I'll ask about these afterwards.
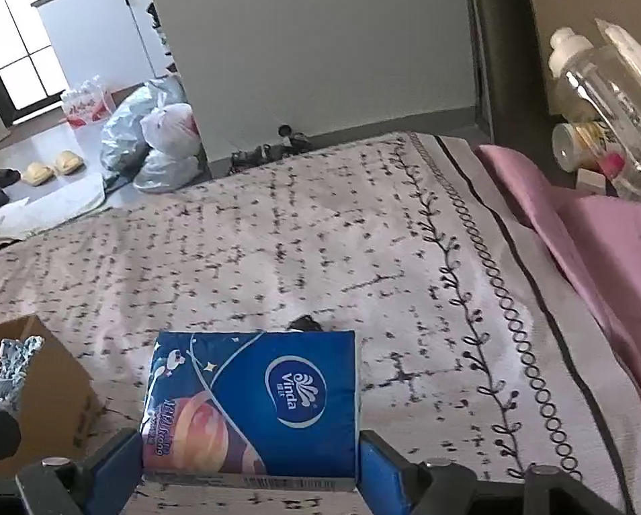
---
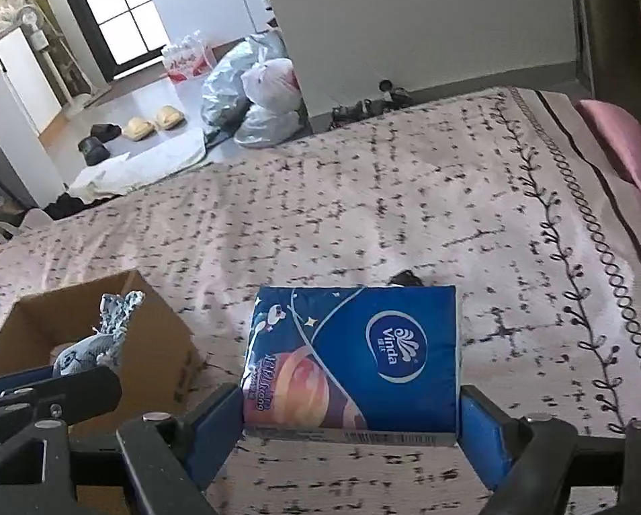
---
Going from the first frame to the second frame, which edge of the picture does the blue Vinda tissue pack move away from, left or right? left
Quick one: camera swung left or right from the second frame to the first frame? right
